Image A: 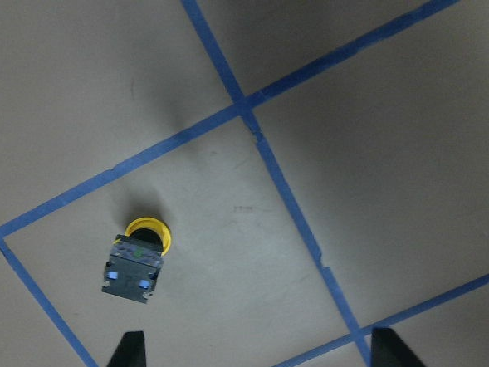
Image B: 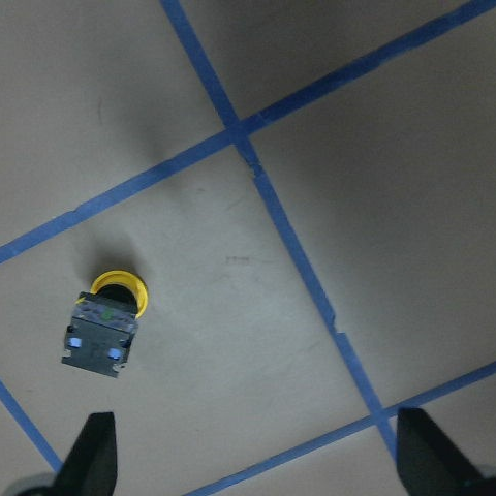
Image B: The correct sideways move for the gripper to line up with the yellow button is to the left.
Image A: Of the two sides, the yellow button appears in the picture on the left.
